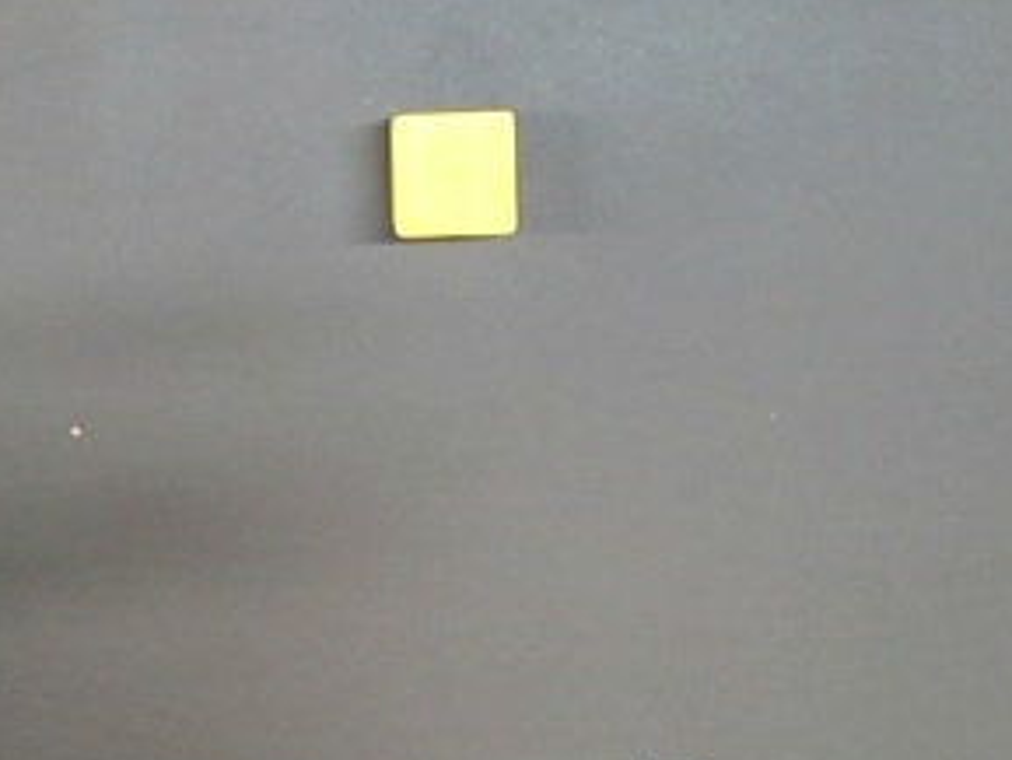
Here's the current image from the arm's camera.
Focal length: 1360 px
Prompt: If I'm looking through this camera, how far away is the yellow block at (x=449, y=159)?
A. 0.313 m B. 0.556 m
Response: B

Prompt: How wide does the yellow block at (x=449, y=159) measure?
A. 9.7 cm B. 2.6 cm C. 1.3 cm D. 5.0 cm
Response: D

